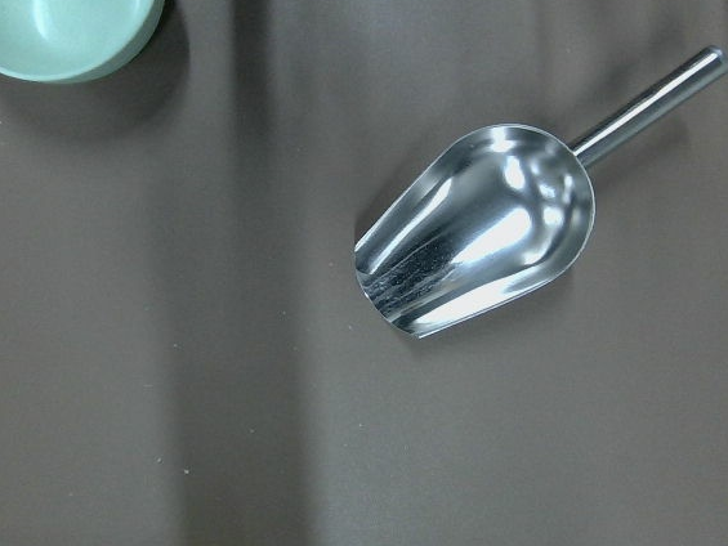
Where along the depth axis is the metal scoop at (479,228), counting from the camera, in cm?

Looks like 35.5 cm.

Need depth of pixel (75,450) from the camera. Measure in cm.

Roughly 39.2 cm.

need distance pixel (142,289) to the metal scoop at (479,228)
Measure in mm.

Estimated: 219 mm.

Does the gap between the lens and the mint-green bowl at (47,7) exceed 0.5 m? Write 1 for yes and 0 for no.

0

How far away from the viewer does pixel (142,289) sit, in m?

0.387 m.

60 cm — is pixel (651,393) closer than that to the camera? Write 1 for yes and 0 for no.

1

